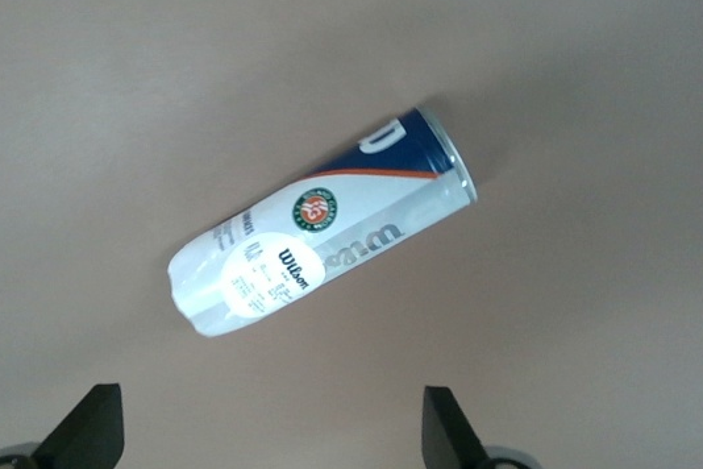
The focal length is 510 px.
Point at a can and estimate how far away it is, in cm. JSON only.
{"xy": [403, 178], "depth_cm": 31.9}
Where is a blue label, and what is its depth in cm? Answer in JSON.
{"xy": [403, 148], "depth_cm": 32.2}
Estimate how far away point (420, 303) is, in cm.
41.9
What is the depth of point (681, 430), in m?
0.458
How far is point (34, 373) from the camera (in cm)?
44.1
